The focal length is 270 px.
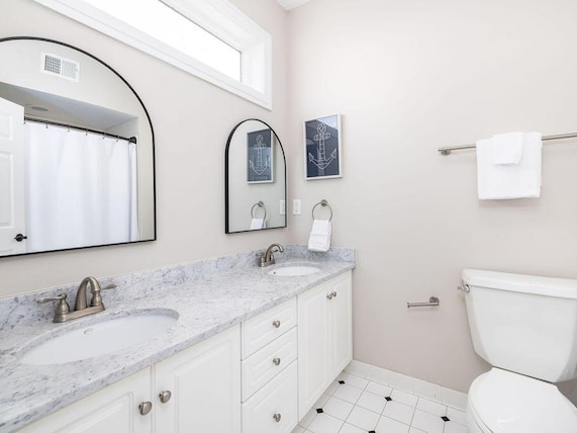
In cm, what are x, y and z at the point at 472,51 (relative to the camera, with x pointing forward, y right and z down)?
(149, 105, -94)

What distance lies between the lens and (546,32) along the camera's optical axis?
4.27ft

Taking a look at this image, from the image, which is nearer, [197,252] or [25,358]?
[25,358]

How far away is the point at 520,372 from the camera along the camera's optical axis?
1.22 meters

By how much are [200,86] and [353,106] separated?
102 cm

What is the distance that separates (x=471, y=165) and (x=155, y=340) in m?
1.72

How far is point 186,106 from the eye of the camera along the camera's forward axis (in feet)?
4.73

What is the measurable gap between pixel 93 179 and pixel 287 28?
1932mm

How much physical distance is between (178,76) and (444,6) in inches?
62.4

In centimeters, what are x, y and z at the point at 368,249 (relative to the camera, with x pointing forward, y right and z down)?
(184, 56, 23)

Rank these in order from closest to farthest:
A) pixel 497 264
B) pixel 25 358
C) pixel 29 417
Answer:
1. pixel 29 417
2. pixel 25 358
3. pixel 497 264

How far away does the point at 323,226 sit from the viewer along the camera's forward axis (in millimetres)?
1937

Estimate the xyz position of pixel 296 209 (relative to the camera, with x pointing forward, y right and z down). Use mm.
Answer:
(2149, 70, -53)

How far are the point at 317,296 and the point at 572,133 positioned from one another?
1.50 metres

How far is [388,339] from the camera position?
5.86 ft

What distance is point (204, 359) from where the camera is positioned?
0.90 metres

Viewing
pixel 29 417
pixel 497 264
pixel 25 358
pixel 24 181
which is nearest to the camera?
pixel 29 417

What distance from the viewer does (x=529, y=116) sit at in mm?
1343

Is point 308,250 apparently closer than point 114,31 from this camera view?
No

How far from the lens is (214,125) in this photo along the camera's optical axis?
5.22 feet

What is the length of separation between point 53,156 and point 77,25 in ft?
1.73

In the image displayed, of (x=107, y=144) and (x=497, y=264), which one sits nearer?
(x=107, y=144)

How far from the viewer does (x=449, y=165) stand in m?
1.56
